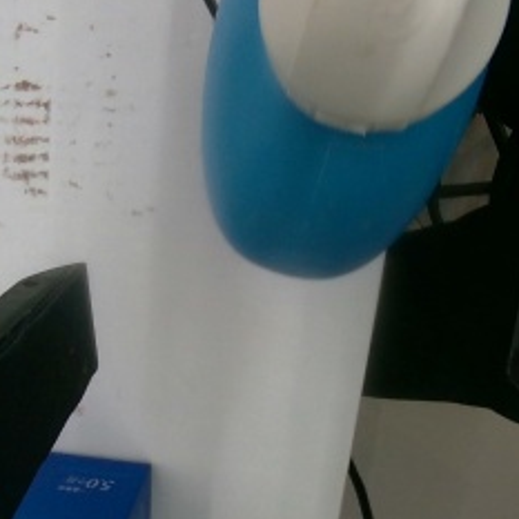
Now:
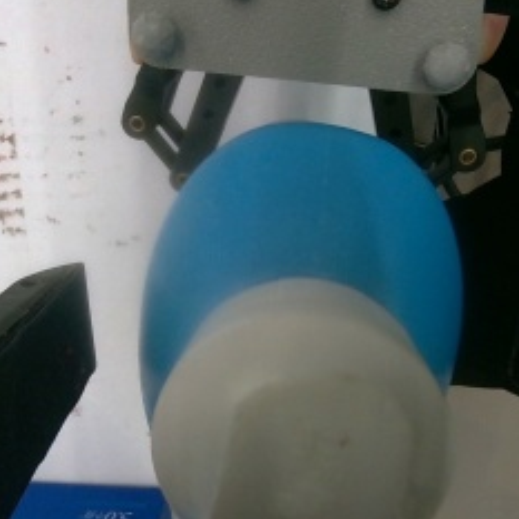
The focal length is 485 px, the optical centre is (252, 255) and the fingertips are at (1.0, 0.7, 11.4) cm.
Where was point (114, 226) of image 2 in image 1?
[132, 195]
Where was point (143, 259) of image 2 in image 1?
[156, 231]
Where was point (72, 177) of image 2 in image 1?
[98, 145]
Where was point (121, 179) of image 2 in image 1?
[144, 152]
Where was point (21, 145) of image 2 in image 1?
[55, 112]
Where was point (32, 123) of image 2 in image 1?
[68, 93]
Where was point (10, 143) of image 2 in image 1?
[44, 109]
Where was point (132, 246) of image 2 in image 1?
[146, 216]
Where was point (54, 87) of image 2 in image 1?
[94, 62]
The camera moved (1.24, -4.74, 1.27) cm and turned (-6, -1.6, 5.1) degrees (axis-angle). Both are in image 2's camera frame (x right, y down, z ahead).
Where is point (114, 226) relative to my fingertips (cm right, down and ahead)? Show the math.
In image 1: (132, 195)
Lens distortion: small
Without the rotation = (132, 195) rotated by (6, 1.6, -5.1) degrees = (137, 154)
Shift in y = 154 - 226 = -72 px
Pixels from centre = 154 - 255 = -101 px
Depth = (focal length × move down - pixels from centre × move ahead) / shift = (485 × (-4.74) - (-101) × 1.27) / (-72) = (-2298.9 - (-128.27)) / (-72) = -2170.63 / (-72) = 30.1 cm
Right of the camera = (x - centre x) × depth / focal length = (114 - 252) × 30.1 / 485 = -8.6 cm
Down from the camera = (y - centre y) × depth / focal length = (226 - 255) × 30.1 / 485 = -1.8 cm
Offset = (right, down, depth) - fingertips = (-8.6, -1.8, 30.1) - (1.0, 0.7, 11.4) = (-9.6, -2.5, 18.7) cm
Between the fingers? no
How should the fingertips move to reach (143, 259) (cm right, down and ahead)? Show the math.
In image 1: (156, 231)
Lens distortion: small
Without the rotation = (156, 231) rotated by (6, 1.6, -5.1) degrees = (165, 188)
Shift in y = 188 - 259 = -71 px
Pixels from centre = 188 - 255 = -67 px
Depth = (focal length × move down - pixels from centre × move ahead) / shift = (485 × (-4.74) - (-67) × 1.27) / (-71) = (-2298.9 - (-85.09)) / (-71) = -2213.81 / (-71) = 31.2 cm
Right of the camera = (x - centre x) × depth / focal length = (143 - 252) × 31.2 / 485 = -7.0 cm
Down from the camera = (y - centre y) × depth / focal length = (259 - 255) × 31.2 / 485 = 0.3 cm
Offset = (right, down, depth) - fingertips = (-7.0, 0.3, 31.2) - (1.0, 0.7, 11.4) = (-8.0, -0.4, 19.8) cm
Between the fingers? no
